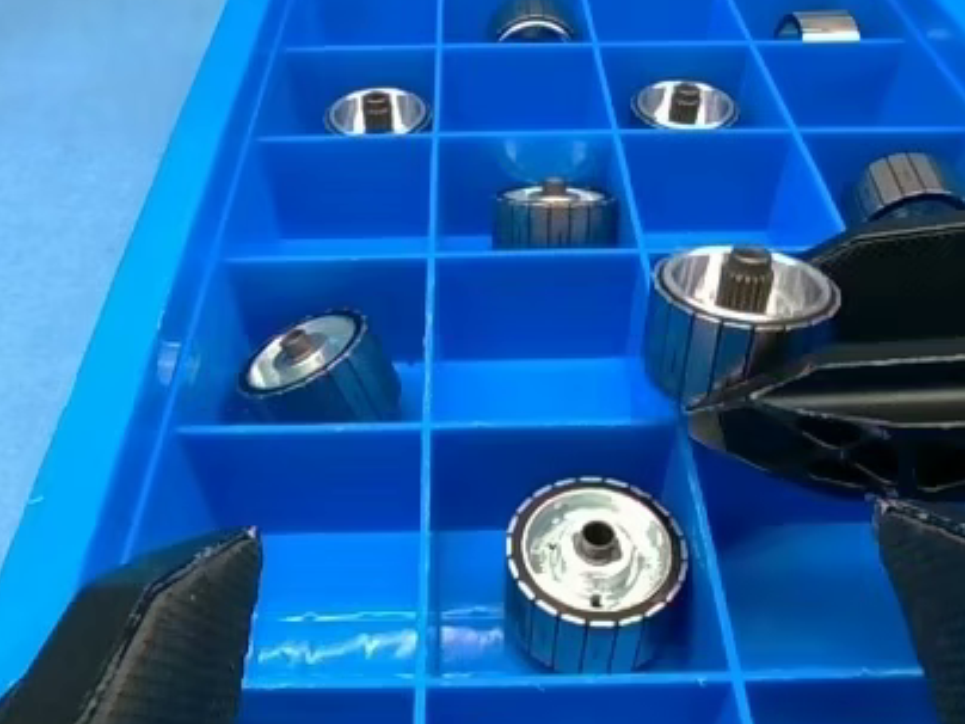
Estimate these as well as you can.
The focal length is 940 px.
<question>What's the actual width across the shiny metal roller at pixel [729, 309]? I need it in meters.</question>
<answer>0.037 m.</answer>
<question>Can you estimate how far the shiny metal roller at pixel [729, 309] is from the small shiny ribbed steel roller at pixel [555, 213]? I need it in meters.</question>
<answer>0.084 m.</answer>
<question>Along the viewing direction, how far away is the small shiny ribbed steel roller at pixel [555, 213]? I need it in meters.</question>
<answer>0.252 m.</answer>
